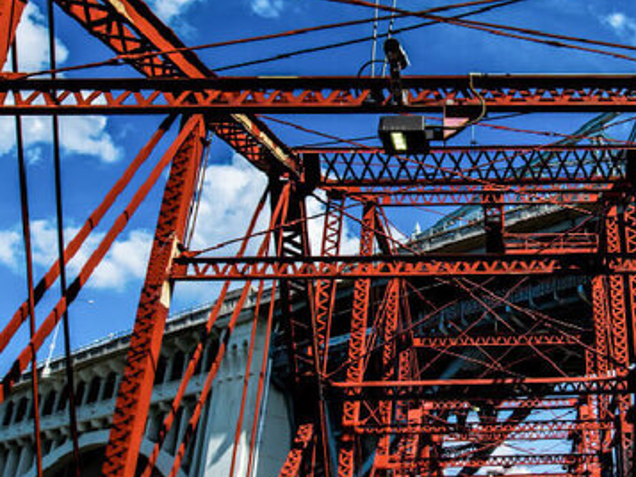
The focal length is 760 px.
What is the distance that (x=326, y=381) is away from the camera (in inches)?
653

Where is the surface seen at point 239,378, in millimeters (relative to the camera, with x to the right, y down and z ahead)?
(-3369, 5969, 32418)

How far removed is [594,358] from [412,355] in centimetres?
807

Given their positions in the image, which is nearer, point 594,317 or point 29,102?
point 29,102

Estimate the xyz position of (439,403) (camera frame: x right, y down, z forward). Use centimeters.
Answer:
(324, 442, 2054)

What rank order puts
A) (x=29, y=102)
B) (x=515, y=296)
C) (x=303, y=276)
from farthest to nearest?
(x=515, y=296)
(x=303, y=276)
(x=29, y=102)

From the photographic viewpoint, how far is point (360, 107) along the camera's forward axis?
876cm

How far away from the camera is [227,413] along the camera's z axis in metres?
31.8

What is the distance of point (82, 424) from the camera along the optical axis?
41.2 meters

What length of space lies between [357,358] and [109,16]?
11.0m

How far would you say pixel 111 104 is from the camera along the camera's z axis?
8486 millimetres

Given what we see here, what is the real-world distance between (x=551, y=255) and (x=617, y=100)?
11.1 ft

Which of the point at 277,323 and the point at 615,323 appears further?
the point at 277,323

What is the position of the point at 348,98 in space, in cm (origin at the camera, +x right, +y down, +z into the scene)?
(35, -164, 893)

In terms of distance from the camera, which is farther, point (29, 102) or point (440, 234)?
point (440, 234)

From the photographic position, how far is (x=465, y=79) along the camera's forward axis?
8.60 m

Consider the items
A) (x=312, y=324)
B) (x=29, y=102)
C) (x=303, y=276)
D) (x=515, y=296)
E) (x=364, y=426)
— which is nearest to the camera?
(x=29, y=102)

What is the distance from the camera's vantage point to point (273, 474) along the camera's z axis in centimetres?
3112

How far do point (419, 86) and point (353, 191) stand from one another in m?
7.77

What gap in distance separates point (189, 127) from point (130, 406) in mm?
4059

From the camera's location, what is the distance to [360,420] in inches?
792

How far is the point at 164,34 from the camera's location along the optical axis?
10339 millimetres

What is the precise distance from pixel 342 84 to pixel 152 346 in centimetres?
421
